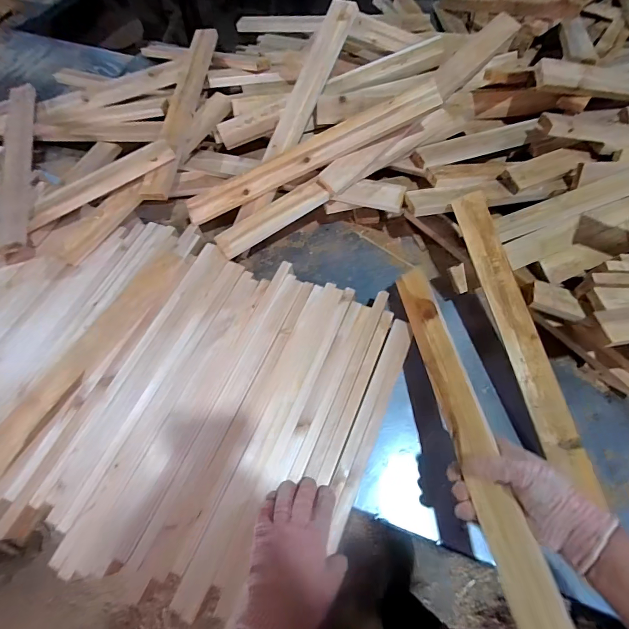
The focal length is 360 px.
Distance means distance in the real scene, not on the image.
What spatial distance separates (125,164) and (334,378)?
0.588 metres

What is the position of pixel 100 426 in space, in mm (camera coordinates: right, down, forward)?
(-329, 172, 555)

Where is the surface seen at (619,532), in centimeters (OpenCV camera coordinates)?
(30.4, 21.8, 36.1)

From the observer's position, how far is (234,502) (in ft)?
1.660

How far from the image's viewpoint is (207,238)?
2.522ft

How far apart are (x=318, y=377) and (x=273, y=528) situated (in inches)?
8.73

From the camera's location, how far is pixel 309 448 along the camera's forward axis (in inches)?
21.17

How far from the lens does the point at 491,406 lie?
620mm

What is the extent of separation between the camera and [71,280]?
680 mm

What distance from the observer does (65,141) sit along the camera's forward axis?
87.1 cm

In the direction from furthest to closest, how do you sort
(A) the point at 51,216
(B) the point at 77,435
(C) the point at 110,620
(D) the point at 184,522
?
(C) the point at 110,620 > (A) the point at 51,216 > (B) the point at 77,435 > (D) the point at 184,522

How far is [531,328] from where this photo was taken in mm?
567

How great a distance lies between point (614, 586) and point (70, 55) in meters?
1.650

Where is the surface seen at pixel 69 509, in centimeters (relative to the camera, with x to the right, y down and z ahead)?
(-34.3, 27.3, 50.7)

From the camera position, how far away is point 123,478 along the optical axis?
525 millimetres

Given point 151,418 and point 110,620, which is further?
point 110,620

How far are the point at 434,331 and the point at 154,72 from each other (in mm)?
926

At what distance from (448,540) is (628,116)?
877mm

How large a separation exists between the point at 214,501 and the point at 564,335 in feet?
2.090

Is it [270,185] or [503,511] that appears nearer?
[503,511]

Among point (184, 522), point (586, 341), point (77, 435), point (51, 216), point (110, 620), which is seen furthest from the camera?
point (110, 620)

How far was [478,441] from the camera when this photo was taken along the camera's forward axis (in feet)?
1.541

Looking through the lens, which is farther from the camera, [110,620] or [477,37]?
[110,620]
